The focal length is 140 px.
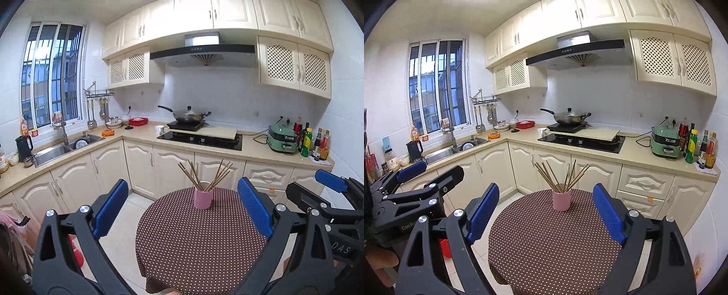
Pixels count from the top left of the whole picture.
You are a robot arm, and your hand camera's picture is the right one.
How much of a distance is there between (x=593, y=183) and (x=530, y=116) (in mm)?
1350

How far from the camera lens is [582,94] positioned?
138.9cm

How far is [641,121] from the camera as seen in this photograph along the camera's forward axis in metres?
1.089

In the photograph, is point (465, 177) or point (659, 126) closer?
point (659, 126)

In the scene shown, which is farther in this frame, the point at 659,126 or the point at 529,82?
the point at 529,82

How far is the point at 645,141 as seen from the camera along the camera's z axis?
1.032 m

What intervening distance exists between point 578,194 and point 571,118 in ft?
2.350

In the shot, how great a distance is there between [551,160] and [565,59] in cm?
89.4

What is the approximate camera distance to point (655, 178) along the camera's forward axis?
0.680 meters

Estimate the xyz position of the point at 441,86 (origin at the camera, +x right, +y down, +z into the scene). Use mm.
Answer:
(-1329, -782, 1270)

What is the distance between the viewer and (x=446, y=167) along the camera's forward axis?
0.991 metres

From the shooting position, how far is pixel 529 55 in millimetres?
1279

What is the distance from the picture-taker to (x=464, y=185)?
1.160m

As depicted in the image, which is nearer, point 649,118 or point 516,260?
point 516,260

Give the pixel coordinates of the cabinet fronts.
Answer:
(546, 167)

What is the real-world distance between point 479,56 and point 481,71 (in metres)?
0.235

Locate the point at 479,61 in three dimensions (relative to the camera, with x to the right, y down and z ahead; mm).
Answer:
(-914, -1207, 1509)

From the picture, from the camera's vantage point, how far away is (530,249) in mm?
388
